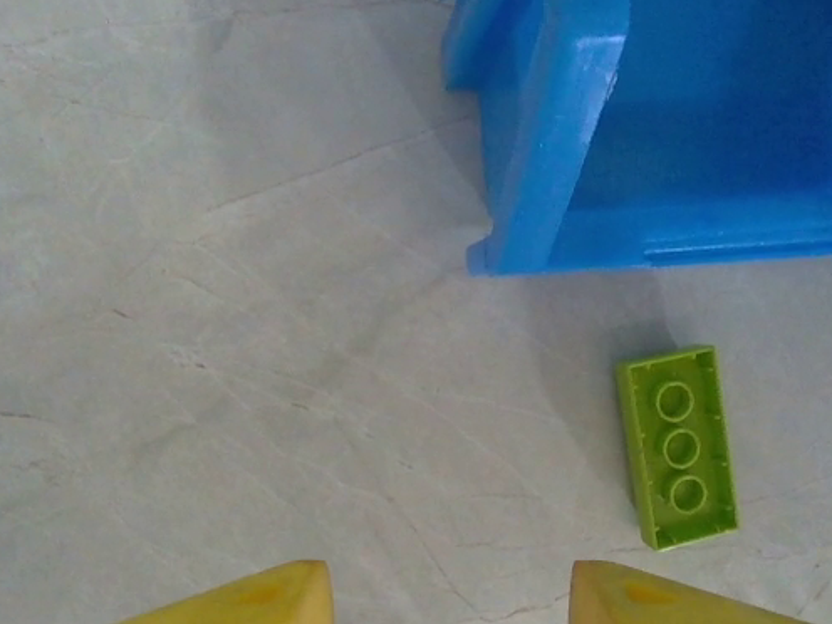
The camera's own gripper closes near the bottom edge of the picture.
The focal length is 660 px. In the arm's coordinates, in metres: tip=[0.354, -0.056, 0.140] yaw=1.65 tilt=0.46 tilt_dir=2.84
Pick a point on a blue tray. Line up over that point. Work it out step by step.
Blue tray: pixel (695, 103)
Spot straight below the gripper: (379, 447)
Gap right in the picture ~ 0.105 m
Gap up in the picture ~ 0.113 m
Picture right, in the arm's axes = (cos(yaw), sin(yaw)) = (cos(1.65), sin(1.65)) = (-0.079, 0.997)
Picture up, in the arm's axes = (-sin(yaw), cos(yaw)) = (-0.997, -0.079)
Move = gap right * picture right + gap up * picture up = 0.105 * (-0.079, 0.997) + 0.113 * (-0.997, -0.079) = (-0.121, 0.096) m
Goal = tip + move = (0.354, -0.056) + (-0.121, 0.096) = (0.233, 0.040) m
Length of the move = sqrt((-0.121)**2 + 0.096**2) = 0.154 m
Lined up before the move (within 0.02 m)? 0.154 >= 0.02, so no
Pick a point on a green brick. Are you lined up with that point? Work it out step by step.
Green brick: pixel (668, 395)
Spot straight below the gripper: (379, 447)
Gap right in the picture ~ 0.095 m
Gap up in the picture ~ 0.016 m
Picture right, in the arm's axes = (cos(yaw), sin(yaw)) = (cos(1.65), sin(1.65)) = (-0.079, 0.997)
Picture up, in the arm's axes = (-sin(yaw), cos(yaw)) = (-0.997, -0.079)
Move = gap right * picture right + gap up * picture up = 0.095 * (-0.079, 0.997) + 0.016 * (-0.997, -0.079) = (-0.023, 0.093) m
Goal = tip + move = (0.354, -0.056) + (-0.023, 0.093) = (0.331, 0.037) m
Length of the move = sqrt((-0.023)**2 + 0.093**2) = 0.096 m
Lined up (within 0.02 m)? 0.096 >= 0.02, so no
